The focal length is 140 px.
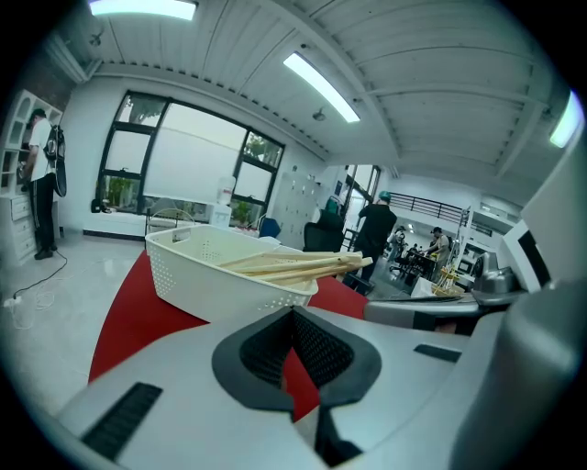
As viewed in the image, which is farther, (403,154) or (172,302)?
(403,154)

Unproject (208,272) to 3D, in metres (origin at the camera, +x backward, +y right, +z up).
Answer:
(-0.206, -0.136, -0.058)

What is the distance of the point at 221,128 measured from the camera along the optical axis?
217.3cm

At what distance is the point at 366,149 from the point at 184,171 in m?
3.762

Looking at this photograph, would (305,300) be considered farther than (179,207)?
No

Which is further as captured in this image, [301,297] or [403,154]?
[403,154]

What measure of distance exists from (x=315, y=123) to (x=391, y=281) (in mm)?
3635

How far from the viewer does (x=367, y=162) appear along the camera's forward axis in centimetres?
272.2

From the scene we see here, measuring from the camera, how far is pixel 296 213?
299.9 centimetres

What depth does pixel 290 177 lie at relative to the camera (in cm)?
274.4

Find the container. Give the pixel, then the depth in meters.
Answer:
(198,280), 0.212 meters

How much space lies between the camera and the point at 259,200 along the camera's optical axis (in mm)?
3188

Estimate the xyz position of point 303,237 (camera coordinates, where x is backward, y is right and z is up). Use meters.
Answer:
(-3.339, 0.290, -0.014)

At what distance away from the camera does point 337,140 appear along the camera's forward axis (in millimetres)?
2700

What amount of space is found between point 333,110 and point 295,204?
1.906 meters

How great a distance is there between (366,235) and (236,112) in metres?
3.161

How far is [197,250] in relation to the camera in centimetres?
40.8

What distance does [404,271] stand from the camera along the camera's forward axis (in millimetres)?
2987

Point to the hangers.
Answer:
(303,267)
